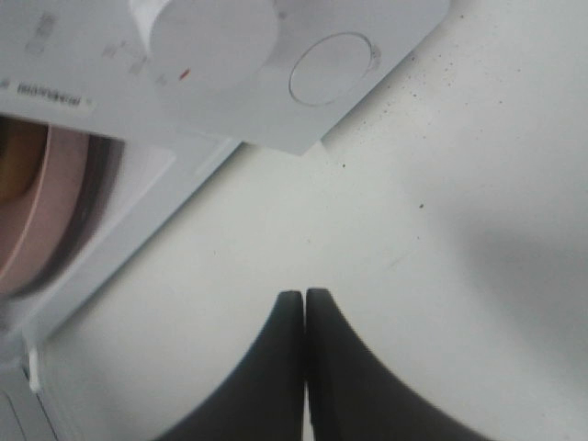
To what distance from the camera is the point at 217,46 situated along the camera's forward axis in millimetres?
122

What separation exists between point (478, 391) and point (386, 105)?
12.1 cm

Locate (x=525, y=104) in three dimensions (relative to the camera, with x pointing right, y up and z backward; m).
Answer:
(0.085, 0.037, -0.172)

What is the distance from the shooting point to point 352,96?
0.609ft

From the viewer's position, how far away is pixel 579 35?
0.164 metres

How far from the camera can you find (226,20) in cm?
11.7

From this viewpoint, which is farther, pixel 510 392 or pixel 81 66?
pixel 510 392

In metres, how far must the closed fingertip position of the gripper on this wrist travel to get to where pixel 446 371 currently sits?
0.085

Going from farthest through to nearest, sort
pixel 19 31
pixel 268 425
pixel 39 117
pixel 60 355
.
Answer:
pixel 60 355 > pixel 39 117 > pixel 19 31 > pixel 268 425

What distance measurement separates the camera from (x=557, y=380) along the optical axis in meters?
0.154

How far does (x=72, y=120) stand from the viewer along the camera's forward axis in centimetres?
14.6

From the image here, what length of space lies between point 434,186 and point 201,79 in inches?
4.14

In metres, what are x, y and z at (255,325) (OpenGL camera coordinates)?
(-0.020, -0.061, -0.232)

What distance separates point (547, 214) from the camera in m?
0.163

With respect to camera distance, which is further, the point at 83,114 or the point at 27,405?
the point at 27,405

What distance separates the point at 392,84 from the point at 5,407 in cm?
35.4

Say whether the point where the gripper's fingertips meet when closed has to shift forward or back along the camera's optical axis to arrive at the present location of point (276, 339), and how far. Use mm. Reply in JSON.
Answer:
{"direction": "back", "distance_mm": 31}

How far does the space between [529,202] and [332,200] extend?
0.083m

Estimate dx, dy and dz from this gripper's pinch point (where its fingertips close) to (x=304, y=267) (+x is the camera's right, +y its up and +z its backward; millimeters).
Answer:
(5, 1, -100)

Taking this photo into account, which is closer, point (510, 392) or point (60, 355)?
point (510, 392)

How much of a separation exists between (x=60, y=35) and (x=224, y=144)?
0.076 metres

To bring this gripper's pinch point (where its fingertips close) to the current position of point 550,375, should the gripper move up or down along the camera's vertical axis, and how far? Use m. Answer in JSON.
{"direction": "down", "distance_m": 0.026}

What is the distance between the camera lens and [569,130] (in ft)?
0.532

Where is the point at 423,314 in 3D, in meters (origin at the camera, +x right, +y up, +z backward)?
(0.051, -0.044, -0.183)

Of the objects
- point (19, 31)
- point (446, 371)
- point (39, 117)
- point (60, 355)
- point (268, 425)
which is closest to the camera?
point (268, 425)

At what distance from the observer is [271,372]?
0.078 meters

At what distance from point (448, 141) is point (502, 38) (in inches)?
1.72
